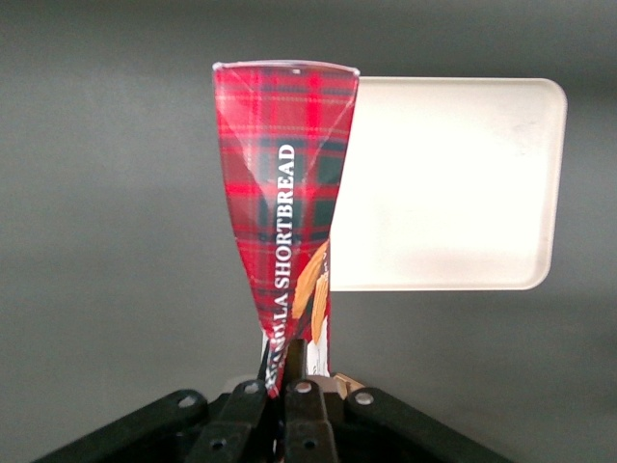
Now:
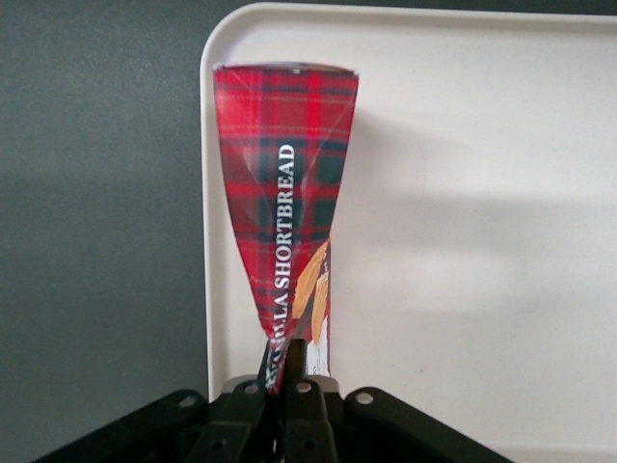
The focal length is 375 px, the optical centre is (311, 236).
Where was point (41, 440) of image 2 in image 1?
[171, 292]
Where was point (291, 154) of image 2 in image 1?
moved
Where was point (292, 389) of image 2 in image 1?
on the gripper
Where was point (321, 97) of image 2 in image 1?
moved
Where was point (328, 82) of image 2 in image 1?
moved
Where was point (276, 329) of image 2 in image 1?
moved
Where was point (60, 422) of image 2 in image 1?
[180, 282]
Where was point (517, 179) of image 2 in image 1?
[397, 148]
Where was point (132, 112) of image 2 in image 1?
hidden
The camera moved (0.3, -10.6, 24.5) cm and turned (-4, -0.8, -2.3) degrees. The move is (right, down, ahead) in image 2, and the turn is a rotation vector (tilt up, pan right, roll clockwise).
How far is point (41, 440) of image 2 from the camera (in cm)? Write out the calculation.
Match in image 1: (171, 292)
Lens distortion: small
Without the rotation = (171, 292) rotated by (4, 0.8, 2.3) degrees = (176, 260)
Disparity in y = 260 - 440 = -180 px
Pixels from centre = 260 - 236 = 24 px
Depth = (focal length × move down - pixels from centre × move ahead) / disparity = (375 × (-10.6) - 24 × 24.5) / (-180) = (-3975 - 588) / (-180) = -4563 / (-180) = 25.4 cm
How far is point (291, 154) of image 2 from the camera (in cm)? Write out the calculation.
Match in image 1: it moved, so can't triangulate
Depth by eye ≈ 10.0 cm
